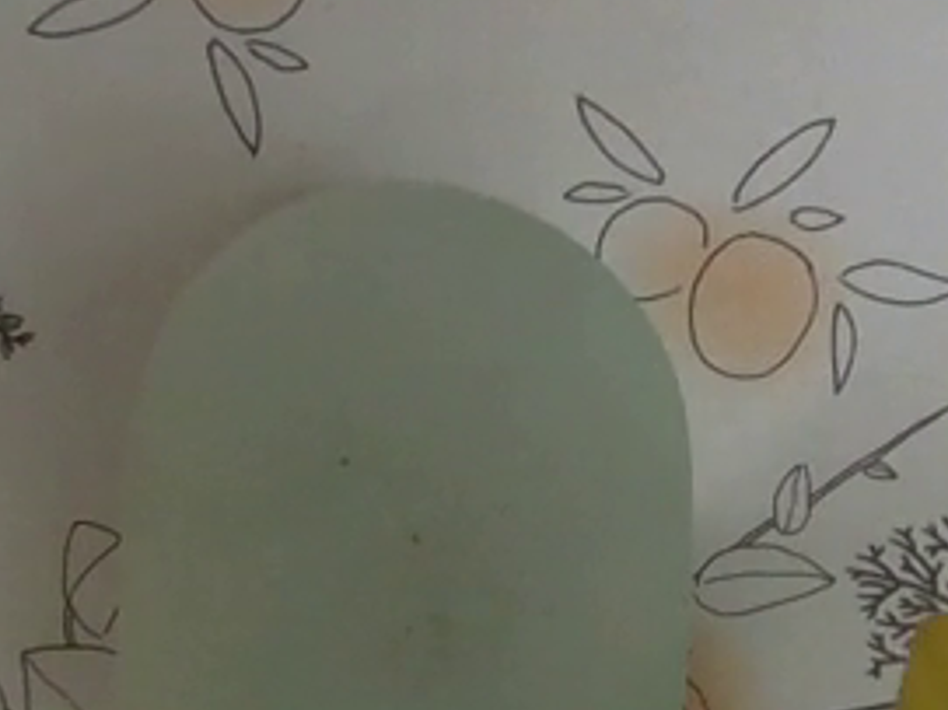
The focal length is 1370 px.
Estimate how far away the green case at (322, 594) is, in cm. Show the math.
Real size ≈ 4.0 cm
Edges: (124, 588), (690, 607)
Apparent size = √((690 - 124)² + (607 - 588)²) = 566 px
Distance from the camera = focal length · real size / apparent size = 1370 · 4.0 / 566 = 9.7 cm
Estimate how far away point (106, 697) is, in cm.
12.0
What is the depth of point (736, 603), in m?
0.120
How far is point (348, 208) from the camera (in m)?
0.094
